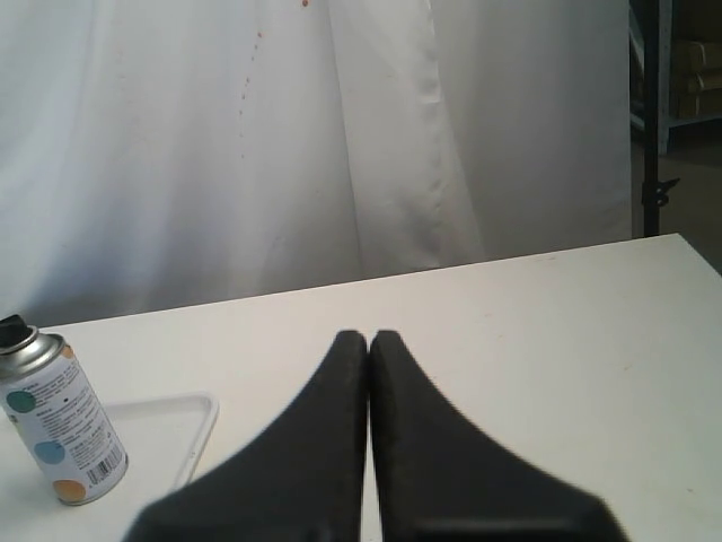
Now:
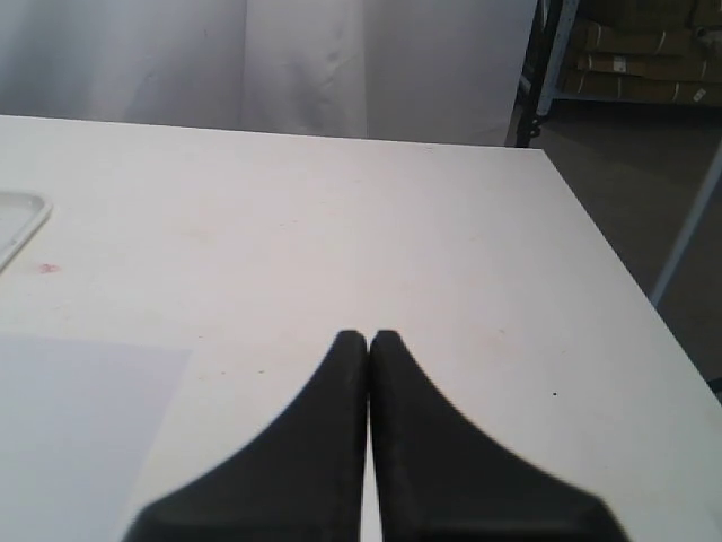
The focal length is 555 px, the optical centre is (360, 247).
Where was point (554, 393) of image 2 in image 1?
out of view
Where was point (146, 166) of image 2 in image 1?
[288, 339]
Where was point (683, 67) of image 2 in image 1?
out of view
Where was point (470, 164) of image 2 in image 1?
[601, 269]
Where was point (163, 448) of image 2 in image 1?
out of view
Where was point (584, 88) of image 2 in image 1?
[703, 109]
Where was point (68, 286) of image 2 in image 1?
hidden
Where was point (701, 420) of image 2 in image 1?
out of view
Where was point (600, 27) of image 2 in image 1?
[702, 45]
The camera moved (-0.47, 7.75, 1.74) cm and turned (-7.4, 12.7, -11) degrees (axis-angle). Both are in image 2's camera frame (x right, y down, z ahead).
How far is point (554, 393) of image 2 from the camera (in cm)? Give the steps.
Same point in image 1: out of view, so can't triangulate
Depth ≈ 36.5 cm
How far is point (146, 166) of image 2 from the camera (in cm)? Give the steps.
Same point in image 1: (288, 339)
Lens distortion: small
Without the rotation = (288, 339) rotated by (7.4, -12.7, 11) degrees = (149, 242)
Shift in y = 242 - 166 = 76 px
Pixels from centre = 242 - 247 = -5 px
Depth = (focal length · move down - pixels from centre · move ahead) / shift = (555 · 7.75 - (-5) · 1.74) / 76 = (4301.25 - (-8.7)) / 76 = 4309.95 / 76 = 56.7 cm
